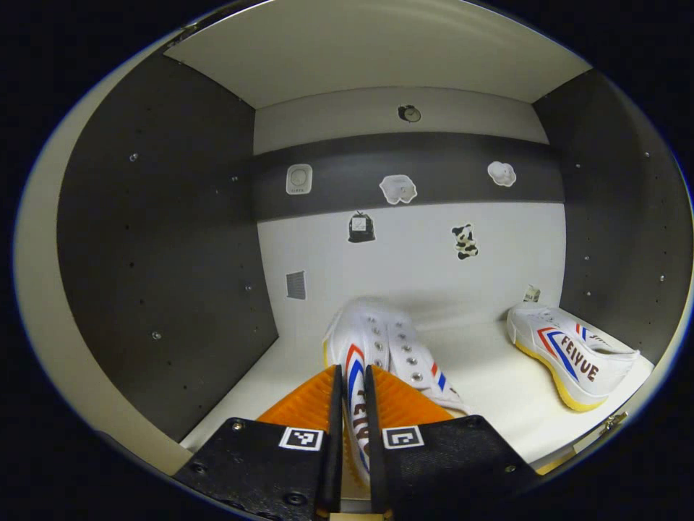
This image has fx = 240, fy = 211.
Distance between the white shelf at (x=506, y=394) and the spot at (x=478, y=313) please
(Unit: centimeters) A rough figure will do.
16 cm
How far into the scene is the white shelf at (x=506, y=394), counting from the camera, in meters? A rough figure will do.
0.14 m
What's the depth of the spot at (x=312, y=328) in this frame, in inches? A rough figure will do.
13 in
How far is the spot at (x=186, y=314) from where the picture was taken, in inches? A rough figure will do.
6 in
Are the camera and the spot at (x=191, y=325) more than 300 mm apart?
no
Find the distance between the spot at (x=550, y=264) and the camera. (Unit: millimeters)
258 mm
